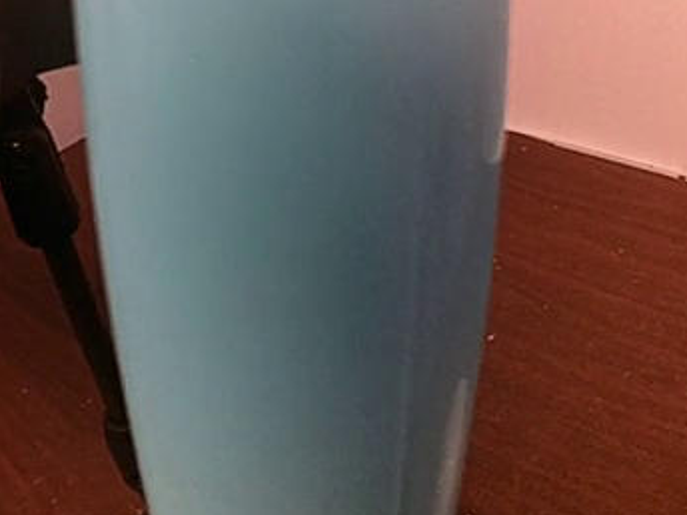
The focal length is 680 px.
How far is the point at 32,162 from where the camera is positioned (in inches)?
7.87

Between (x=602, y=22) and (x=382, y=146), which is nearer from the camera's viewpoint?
(x=382, y=146)

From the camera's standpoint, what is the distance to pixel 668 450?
0.389 m

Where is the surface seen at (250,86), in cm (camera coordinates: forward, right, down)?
(3.7, -0.5, -1.0)

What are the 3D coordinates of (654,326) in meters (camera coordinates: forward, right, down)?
(0.476, 0.234, 0.057)

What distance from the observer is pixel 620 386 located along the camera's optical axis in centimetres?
43.8

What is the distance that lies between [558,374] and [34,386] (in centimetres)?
38.4

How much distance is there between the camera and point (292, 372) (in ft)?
0.148

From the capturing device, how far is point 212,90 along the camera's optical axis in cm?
3.7

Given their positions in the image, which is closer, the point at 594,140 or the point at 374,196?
the point at 374,196

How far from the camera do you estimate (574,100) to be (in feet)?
2.253

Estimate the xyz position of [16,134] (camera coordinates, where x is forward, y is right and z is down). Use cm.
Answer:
(19.5, -10.4, -3.7)

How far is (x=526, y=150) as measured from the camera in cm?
69.4

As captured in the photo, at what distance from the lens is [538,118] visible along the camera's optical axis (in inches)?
28.53

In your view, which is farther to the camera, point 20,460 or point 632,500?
point 20,460

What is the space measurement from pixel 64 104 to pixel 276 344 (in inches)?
34.12

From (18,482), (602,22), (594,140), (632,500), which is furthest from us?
(594,140)

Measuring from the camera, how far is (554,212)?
604 mm

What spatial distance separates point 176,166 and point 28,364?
1.727 feet

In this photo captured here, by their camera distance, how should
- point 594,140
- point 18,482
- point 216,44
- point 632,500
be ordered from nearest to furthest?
point 216,44 → point 632,500 → point 18,482 → point 594,140

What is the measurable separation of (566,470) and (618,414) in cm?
5.8

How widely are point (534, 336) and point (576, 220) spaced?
15.3 centimetres

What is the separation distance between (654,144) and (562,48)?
5.51 inches
